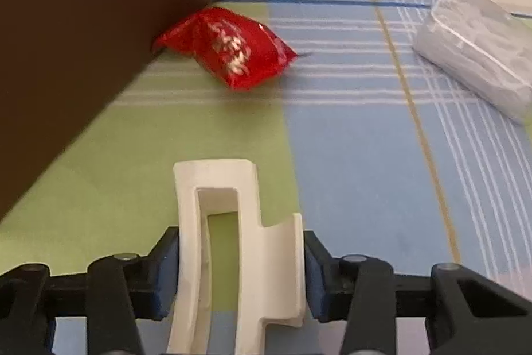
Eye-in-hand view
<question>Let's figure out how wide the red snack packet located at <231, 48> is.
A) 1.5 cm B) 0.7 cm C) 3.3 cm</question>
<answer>C)</answer>
